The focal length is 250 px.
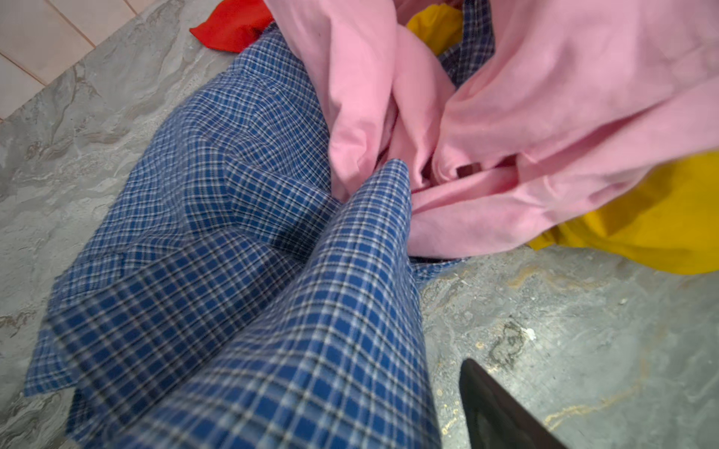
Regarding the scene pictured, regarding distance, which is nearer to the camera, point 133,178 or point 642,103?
point 642,103

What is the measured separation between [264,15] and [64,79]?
0.867 feet

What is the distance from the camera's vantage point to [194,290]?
115mm

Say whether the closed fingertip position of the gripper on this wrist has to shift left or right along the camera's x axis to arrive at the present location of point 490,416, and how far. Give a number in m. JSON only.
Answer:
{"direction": "right", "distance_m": 0.041}

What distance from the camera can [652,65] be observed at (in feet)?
0.245

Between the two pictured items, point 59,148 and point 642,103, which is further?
point 59,148

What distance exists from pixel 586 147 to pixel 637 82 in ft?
0.070

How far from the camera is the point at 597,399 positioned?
0.174 m

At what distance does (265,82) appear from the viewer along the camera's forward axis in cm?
20.1

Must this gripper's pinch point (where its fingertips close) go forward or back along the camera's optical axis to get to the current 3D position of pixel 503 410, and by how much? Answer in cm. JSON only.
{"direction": "back", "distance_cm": 2.6}

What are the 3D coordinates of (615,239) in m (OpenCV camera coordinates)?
(0.149, 0.005, 0.143)

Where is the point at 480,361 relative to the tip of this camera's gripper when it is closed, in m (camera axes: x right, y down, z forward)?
(0.095, 0.041, 0.093)

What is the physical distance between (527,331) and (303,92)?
0.806 ft

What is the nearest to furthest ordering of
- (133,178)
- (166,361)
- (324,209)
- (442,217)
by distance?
(166,361), (442,217), (324,209), (133,178)

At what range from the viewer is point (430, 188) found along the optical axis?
0.148 m

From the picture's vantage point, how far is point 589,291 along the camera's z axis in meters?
0.193

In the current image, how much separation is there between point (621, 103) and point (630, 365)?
0.642ft

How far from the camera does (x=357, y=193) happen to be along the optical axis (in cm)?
11.1

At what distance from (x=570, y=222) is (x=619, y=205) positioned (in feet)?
0.078

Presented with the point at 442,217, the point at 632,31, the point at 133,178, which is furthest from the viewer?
the point at 133,178

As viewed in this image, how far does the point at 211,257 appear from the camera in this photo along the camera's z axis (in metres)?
0.122

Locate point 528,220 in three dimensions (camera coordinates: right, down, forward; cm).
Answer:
(7.5, -0.4, 10.8)

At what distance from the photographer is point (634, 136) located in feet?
0.269

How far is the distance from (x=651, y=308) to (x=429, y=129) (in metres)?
0.212

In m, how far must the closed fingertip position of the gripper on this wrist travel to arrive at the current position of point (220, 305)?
0.068

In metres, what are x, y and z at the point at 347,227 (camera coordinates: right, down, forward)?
(-0.002, -0.001, 0.093)
